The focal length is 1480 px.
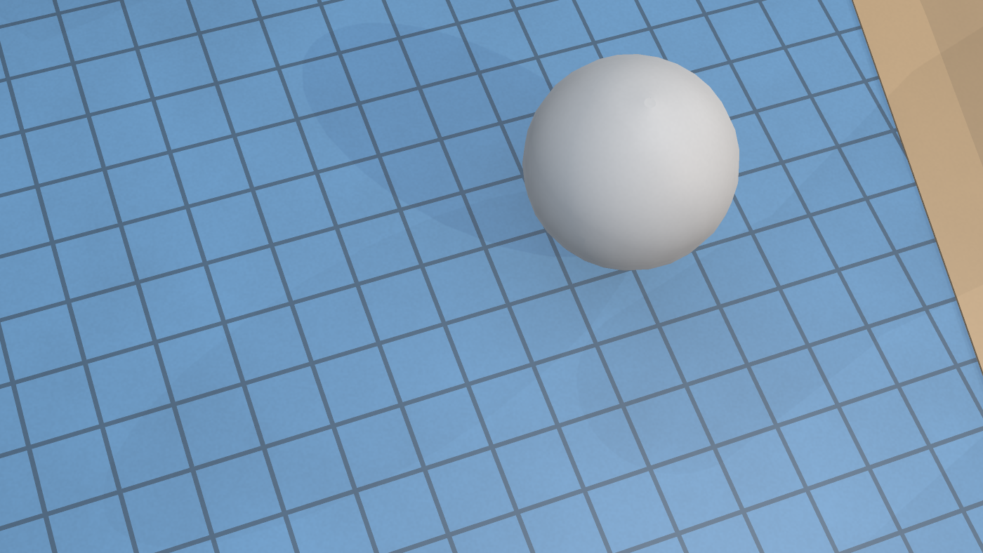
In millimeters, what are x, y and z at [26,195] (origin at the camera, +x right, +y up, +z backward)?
(-100, 17, -318)

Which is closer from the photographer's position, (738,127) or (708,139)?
(708,139)

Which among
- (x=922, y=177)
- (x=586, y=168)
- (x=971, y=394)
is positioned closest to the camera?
(x=586, y=168)

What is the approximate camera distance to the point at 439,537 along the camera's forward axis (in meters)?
0.29

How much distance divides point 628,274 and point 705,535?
6.0cm

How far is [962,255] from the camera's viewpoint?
1.085 feet

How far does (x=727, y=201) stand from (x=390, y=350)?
0.08 m

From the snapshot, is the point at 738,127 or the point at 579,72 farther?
the point at 738,127

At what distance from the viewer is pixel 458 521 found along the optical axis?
29.3cm

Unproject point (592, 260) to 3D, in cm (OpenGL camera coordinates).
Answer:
(2.1, 0.3, -30.4)

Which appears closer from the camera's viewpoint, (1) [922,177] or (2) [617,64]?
(2) [617,64]

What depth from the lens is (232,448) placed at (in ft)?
0.97

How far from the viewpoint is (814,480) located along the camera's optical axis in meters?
0.30

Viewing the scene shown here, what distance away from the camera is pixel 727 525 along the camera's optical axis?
0.30m

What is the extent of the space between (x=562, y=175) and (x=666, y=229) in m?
0.02

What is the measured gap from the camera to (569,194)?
11.50 inches

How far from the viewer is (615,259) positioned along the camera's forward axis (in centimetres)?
29.9

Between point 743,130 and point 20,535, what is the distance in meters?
0.18

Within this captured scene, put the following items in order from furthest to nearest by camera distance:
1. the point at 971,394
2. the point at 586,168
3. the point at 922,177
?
1. the point at 922,177
2. the point at 971,394
3. the point at 586,168

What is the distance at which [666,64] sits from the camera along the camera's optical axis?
299 mm

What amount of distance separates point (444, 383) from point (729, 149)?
76 millimetres

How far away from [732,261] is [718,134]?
0.04 metres

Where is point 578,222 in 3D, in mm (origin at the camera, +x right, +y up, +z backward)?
(17, 11, -294)
